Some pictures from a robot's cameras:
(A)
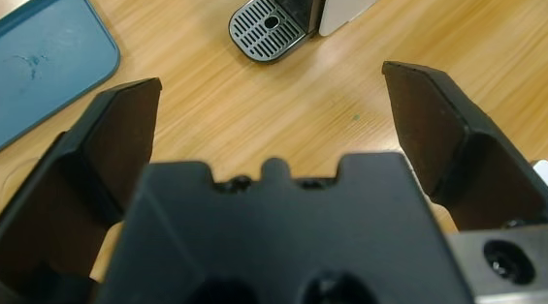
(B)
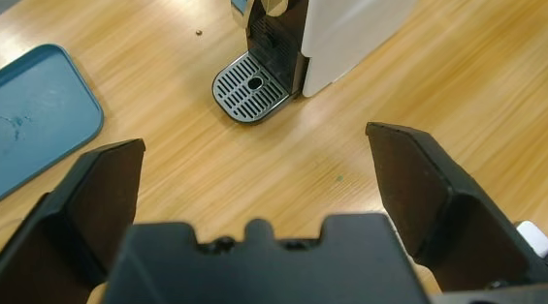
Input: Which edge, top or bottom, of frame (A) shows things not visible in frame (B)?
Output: bottom
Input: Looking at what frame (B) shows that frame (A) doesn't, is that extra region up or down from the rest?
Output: up
